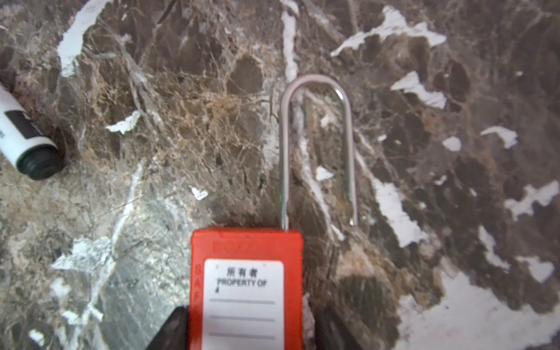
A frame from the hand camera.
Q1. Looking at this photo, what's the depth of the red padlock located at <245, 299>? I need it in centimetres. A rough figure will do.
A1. 9

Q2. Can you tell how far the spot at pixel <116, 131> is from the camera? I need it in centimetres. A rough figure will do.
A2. 11

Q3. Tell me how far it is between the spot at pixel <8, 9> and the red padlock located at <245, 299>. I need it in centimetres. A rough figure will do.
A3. 17

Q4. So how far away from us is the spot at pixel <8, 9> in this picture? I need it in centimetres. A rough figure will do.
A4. 12

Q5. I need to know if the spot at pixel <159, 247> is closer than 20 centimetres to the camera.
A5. Yes.

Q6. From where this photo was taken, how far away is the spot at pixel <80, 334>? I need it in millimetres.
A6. 107

